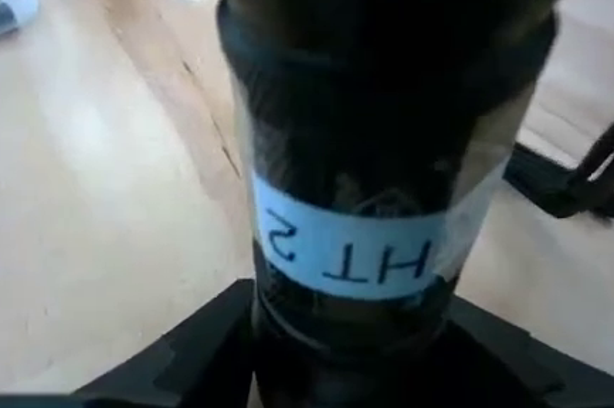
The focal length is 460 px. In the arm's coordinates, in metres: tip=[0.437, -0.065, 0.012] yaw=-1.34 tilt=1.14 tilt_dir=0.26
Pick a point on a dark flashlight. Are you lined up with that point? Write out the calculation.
Dark flashlight: pixel (359, 241)
Going straight down, the gripper lands at: (331, 313)
Gap right in the picture: about 0.002 m
Gap up in the picture: about -0.028 m, ignoring height (the point only appears above the landing spot because of the viewpoint)
Picture right, in the arm's axes = (cos(yaw), sin(yaw)) = (cos(-1.34), sin(-1.34)) = (0.229, -0.973)
Picture up, in the arm's axes = (-sin(yaw), cos(yaw)) = (0.973, 0.229)
Move = gap right * picture right + gap up * picture up = 0.002 * (0.229, -0.973) + (-0.028) * (0.973, 0.229) = (-0.027, -0.008) m
New position = tip + move = (0.437, -0.065) + (-0.027, -0.008) = (0.410, -0.073) m
Length of the move = sqrt((-0.027)^2 + (-0.008)^2) = 0.028 m
Lined up (within 0.02 m)? 0.028 >= 0.02, so no
